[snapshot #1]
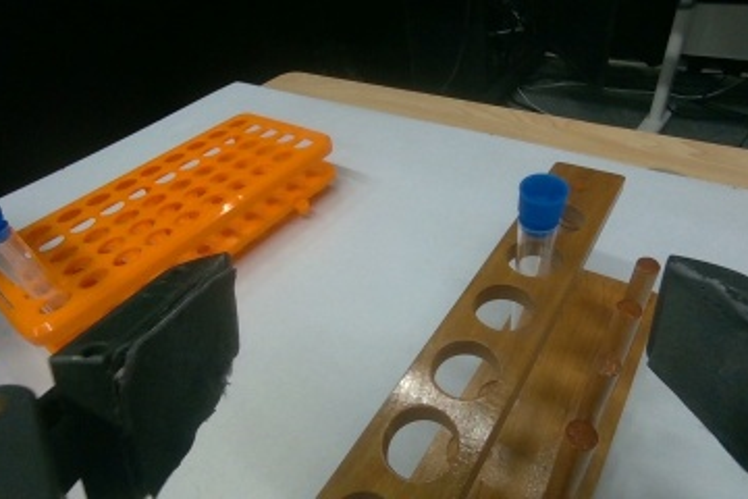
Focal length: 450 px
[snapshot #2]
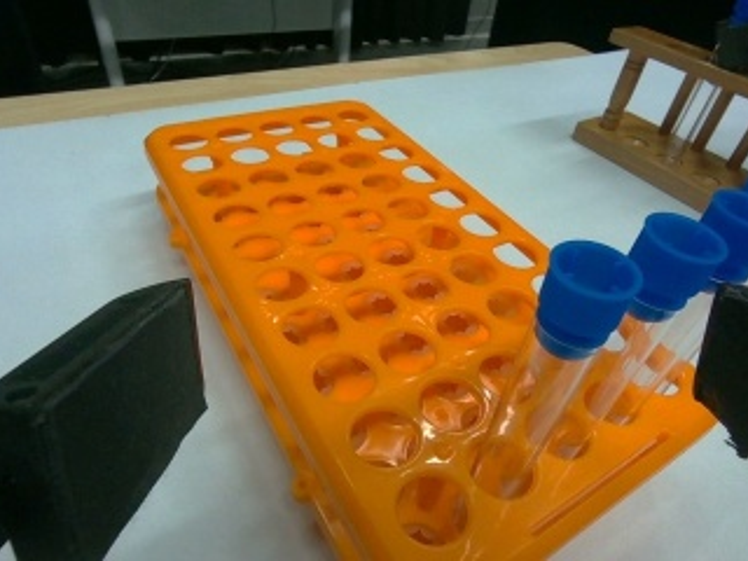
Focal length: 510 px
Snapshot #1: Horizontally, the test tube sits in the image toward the right.
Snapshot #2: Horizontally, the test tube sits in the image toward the right.
